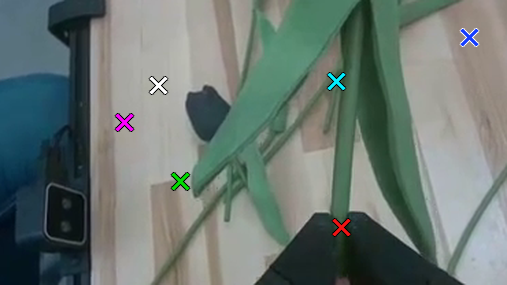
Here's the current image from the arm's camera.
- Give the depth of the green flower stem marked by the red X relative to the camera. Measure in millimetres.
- Close to 97mm.
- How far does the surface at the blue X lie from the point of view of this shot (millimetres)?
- It's 352mm away.
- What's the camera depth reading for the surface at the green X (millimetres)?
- Roughly 372mm.
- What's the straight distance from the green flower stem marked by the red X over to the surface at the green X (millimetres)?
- Somewhere around 286mm.
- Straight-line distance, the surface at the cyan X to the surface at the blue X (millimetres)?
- 115mm or so.
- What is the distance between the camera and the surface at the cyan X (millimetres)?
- 367mm.
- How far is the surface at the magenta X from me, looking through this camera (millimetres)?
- 406mm or so.
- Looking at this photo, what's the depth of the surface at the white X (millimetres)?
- Approximately 410mm.
